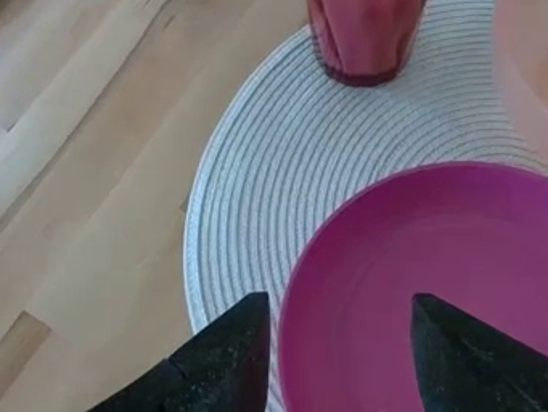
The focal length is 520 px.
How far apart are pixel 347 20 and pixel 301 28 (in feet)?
0.287

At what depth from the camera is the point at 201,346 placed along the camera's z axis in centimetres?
7.9

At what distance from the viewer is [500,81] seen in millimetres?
278

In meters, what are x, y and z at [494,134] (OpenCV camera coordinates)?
(0.135, -0.044, 0.316)

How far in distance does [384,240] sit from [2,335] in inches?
8.82

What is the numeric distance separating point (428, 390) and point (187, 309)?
217 mm

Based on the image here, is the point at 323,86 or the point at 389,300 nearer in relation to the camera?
the point at 389,300

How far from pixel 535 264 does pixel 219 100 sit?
0.216m

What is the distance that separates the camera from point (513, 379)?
66mm

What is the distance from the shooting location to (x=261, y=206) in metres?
0.311

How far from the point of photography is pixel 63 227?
322 millimetres

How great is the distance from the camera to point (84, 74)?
1.199ft

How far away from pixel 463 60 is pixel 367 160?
97 mm

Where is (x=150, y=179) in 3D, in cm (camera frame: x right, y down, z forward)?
(-7.7, -1.6, 32.8)

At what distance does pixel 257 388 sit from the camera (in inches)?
3.42

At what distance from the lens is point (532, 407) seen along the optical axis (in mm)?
60

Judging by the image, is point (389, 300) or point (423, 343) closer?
point (423, 343)

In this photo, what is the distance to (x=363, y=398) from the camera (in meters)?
0.257

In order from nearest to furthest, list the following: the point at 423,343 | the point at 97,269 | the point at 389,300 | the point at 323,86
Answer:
the point at 423,343 < the point at 389,300 < the point at 97,269 < the point at 323,86

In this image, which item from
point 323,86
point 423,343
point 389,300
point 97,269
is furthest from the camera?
point 323,86

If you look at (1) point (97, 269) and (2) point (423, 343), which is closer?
(2) point (423, 343)

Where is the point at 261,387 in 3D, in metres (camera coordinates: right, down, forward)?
(-0.002, 0.032, 0.090)

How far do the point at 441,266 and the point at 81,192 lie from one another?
221 millimetres
